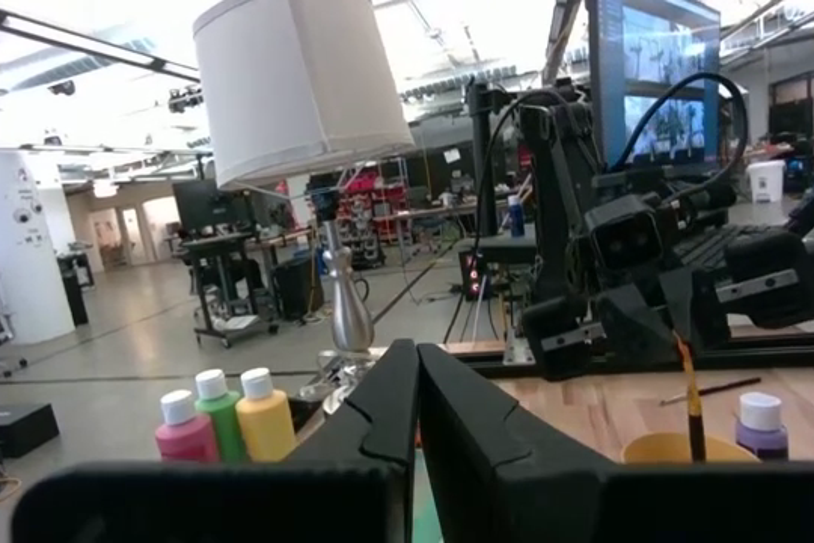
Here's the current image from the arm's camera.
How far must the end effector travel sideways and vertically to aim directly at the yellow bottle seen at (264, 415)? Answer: Move 110 millimetres to the left and 222 millimetres down to align with the yellow bottle seen at (264, 415).
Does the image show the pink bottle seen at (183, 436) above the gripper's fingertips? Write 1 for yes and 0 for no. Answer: 0.
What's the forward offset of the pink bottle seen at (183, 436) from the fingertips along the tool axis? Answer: 249 millimetres forward.
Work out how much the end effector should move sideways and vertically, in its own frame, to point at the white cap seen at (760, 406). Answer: To line the gripper up with the white cap seen at (760, 406) in its own frame, it should move 246 millimetres to the right and 134 millimetres down.
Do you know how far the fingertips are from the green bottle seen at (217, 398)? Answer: Looks like 389 millimetres.
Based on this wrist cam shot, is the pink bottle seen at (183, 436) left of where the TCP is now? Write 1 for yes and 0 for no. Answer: 1
